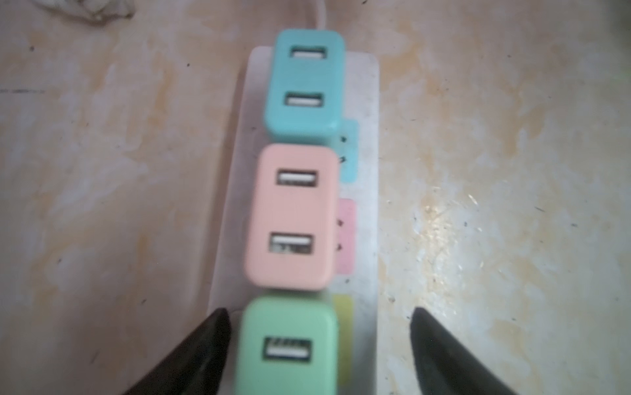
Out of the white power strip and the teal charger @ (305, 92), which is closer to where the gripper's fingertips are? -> The white power strip
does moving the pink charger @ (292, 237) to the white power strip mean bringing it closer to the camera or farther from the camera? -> Farther
